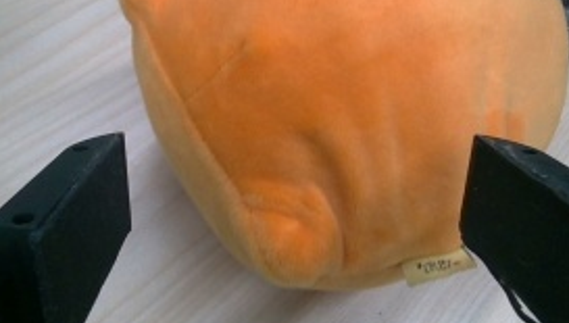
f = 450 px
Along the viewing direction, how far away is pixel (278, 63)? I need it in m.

0.115 m.

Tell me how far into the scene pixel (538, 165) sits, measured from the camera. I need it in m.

0.085 m.

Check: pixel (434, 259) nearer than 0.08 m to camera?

No.

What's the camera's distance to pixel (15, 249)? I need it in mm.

64 mm.

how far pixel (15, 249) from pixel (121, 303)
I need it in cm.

10.8 cm.

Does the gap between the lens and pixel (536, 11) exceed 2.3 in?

Yes.

